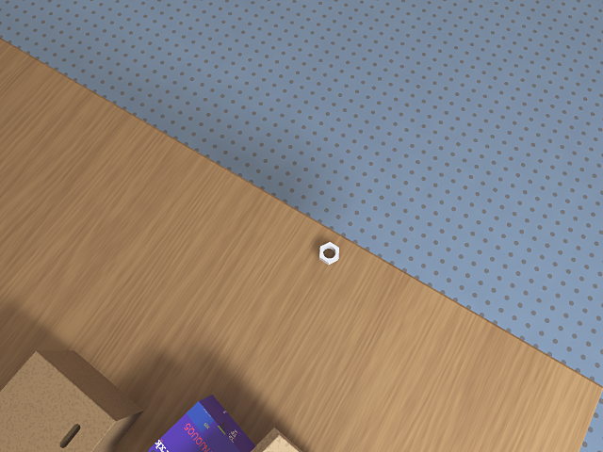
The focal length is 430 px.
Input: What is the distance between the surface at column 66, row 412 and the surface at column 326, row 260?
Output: Roughly 21.6 cm.
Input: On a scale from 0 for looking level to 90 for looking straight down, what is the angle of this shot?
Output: Roughly 74 deg.
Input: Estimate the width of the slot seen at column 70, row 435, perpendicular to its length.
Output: Roughly 0.5 cm.
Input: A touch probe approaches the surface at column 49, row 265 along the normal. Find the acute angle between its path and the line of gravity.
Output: Roughly 0 deg.
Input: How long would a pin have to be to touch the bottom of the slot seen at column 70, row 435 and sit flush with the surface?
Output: Roughly 1.0 cm.
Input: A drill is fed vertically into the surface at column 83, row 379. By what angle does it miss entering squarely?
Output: Roughly 90 deg.
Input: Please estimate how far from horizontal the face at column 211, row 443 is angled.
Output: Roughly 0 deg.
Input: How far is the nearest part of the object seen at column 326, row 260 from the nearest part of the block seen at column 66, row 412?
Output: Roughly 18.4 cm.
